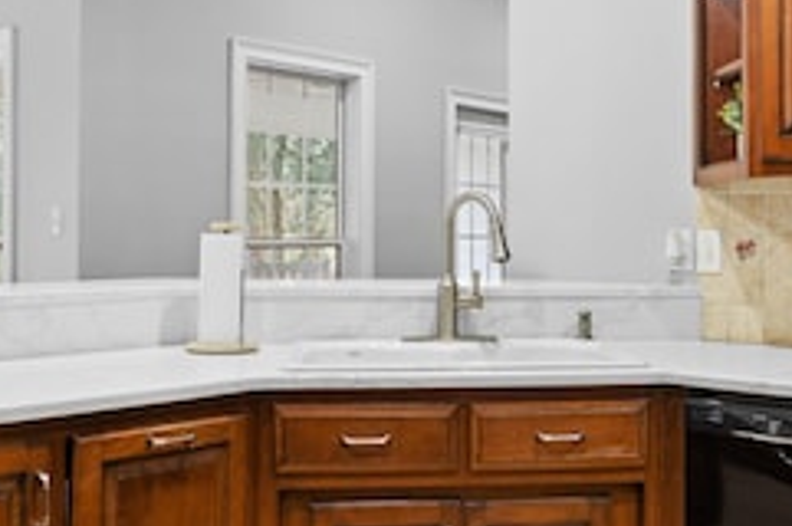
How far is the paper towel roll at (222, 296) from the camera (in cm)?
285.9
